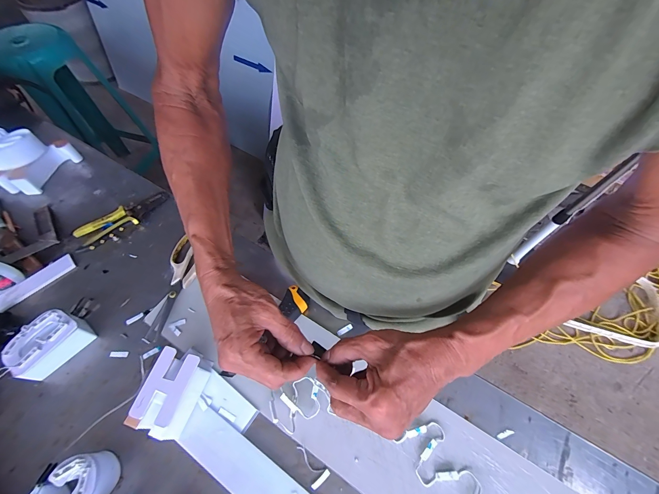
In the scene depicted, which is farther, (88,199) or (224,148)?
(88,199)

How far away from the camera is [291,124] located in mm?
283

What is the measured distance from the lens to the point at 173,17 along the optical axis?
0.250 m

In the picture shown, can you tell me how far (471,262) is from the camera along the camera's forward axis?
0.254 meters

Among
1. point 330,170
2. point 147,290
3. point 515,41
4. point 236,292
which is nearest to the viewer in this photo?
point 515,41

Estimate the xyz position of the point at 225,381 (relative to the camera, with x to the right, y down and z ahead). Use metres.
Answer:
(-0.144, 0.185, 0.406)

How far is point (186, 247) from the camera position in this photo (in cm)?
51.8

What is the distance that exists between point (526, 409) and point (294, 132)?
0.458 metres

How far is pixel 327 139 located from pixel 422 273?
0.145 metres

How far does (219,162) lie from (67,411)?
1.273 ft

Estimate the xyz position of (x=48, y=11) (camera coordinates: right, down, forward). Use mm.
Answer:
(-1720, -1441, 1807)

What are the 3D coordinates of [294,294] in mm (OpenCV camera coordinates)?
(-53, 74, 455)

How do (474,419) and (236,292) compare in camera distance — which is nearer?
(236,292)

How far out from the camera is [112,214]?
21.36 inches

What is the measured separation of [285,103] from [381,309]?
0.752 ft

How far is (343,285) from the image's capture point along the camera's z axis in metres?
0.308

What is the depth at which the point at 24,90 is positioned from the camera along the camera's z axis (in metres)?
0.865

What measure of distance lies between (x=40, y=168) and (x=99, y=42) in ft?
6.877

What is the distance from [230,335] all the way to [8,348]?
354mm

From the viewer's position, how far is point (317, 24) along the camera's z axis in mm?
183

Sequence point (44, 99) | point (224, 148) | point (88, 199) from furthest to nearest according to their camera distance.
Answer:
point (44, 99) → point (88, 199) → point (224, 148)

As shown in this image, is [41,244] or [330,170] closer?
[330,170]

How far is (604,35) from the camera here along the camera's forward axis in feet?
0.439
